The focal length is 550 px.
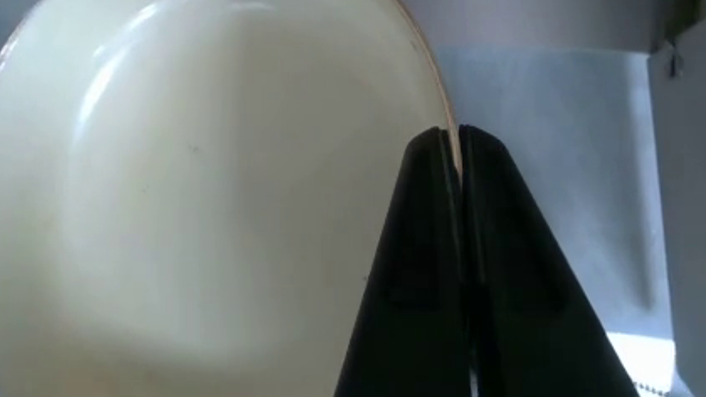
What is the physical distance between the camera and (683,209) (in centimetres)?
51.3

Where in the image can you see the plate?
(197,194)

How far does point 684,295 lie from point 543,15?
0.345m

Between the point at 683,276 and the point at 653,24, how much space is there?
28.3 centimetres

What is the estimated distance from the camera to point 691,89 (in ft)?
1.566

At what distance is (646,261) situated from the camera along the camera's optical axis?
0.750 m

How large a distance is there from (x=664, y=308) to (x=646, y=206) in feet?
0.485

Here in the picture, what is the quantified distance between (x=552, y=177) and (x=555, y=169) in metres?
0.013

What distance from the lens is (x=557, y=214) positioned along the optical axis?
77.8 cm

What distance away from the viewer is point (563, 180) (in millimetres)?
773

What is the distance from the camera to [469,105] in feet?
2.634

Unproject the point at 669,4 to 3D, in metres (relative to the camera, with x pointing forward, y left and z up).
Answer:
(0.571, -0.354, 0.217)

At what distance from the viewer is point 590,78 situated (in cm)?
74.5

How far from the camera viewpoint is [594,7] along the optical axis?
0.604m

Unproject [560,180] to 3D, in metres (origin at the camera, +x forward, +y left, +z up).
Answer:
(0.774, -0.300, 0.025)
